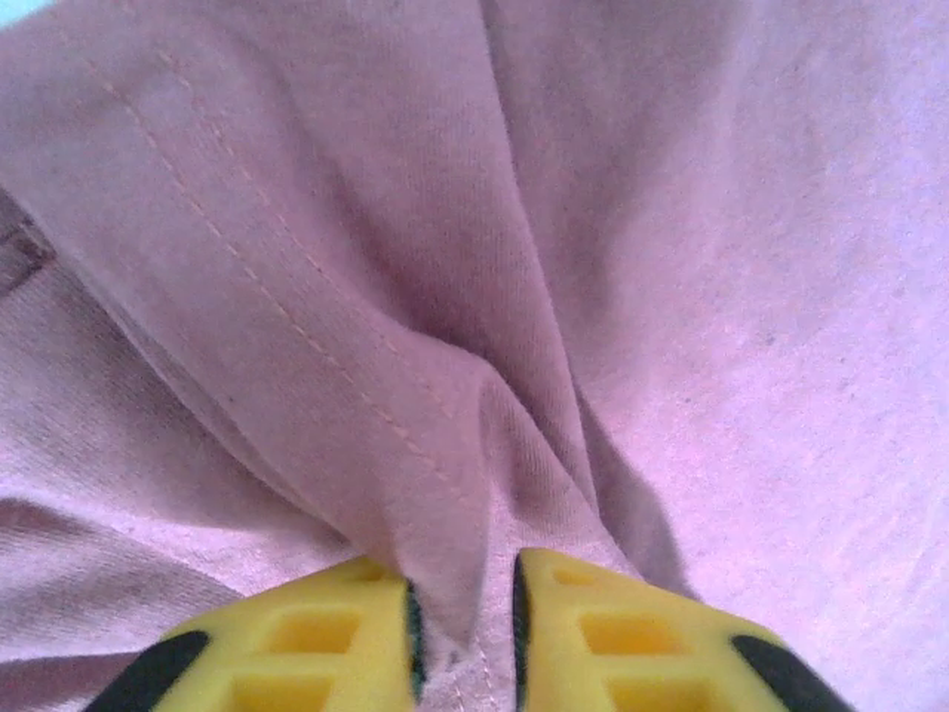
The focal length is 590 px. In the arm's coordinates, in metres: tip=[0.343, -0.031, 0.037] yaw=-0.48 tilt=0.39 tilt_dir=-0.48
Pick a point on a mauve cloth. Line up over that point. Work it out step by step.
Mauve cloth: at (396, 258)
Going straight down, the gripper lands at: (469, 573)
Error right in the image ~ -0.004 m
Error up in the image ~ 0.046 m
Image right, in the arm's axes = (cos(yaw), sin(yaw)) = (cos(-0.48), sin(-0.48)) = (0.887, -0.462)
Image up, in the arm's axes = (-sin(yaw), cos(yaw)) = (0.462, 0.887)
Move = error right * image right + error up * image up = -0.004 * (0.887, -0.462) + 0.046 * (0.462, 0.887) = (0.018, 0.043) m
New position = tip + move = (0.343, -0.031) + (0.018, 0.043) = (0.361, 0.012) m
Distance to move = sqrt(0.018**2 + 0.043**2) = 0.047 m
Lined up before moving (within 0.02 m)? 0.047 >= 0.02, so no
